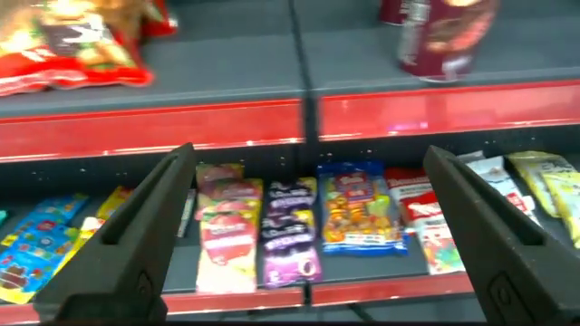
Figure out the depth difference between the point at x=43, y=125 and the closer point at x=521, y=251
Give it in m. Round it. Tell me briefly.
by 0.19 m

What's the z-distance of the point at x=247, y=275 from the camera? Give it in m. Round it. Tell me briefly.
The camera is 0.57 m from the point at x=247, y=275.

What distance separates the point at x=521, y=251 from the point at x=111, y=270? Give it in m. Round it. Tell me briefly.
Looks like 0.10 m.

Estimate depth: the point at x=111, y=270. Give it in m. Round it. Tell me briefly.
Roughly 0.07 m from the viewpoint.

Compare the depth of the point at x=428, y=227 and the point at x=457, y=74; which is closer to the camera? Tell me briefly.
It looks like the point at x=457, y=74 is nearer.

